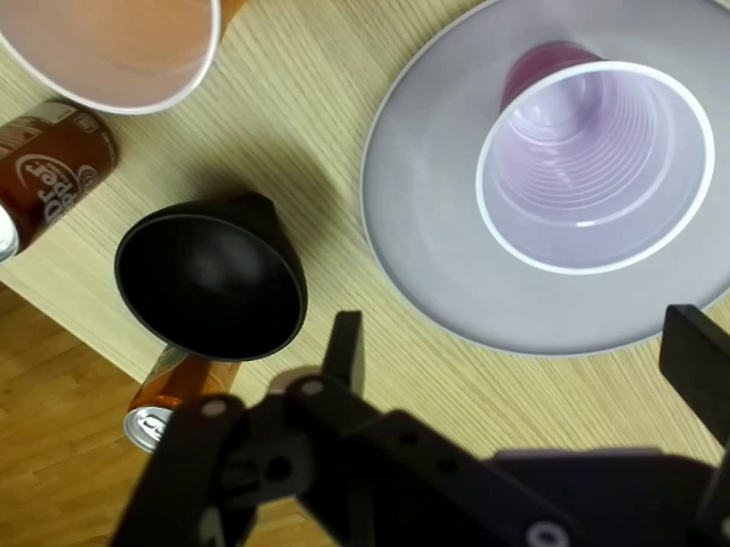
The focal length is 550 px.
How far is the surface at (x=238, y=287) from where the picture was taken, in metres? The depth is 0.418 m.
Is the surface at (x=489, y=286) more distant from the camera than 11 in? Yes.
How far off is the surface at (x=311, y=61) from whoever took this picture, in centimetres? The surface at (x=311, y=61) sits about 32.7 cm away.
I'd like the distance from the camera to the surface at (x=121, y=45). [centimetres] Estimated at 25.7 cm.
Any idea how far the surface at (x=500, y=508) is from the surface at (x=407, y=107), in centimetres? Best guess: 28.4 cm.
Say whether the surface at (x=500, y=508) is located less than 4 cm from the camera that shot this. No.
